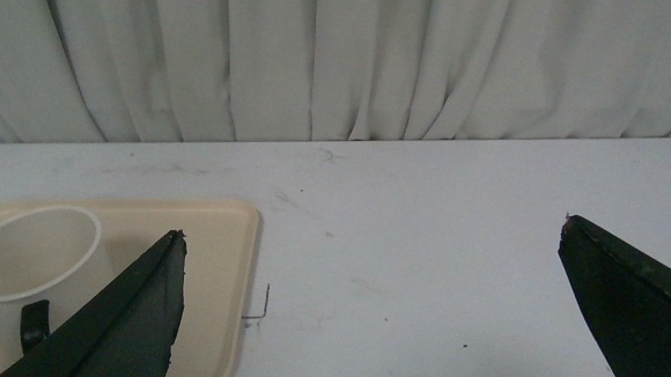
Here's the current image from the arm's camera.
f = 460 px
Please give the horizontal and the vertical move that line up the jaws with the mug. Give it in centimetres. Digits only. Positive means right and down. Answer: [-22.0, 19.3]
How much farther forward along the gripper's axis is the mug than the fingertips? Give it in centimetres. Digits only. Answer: 18.3
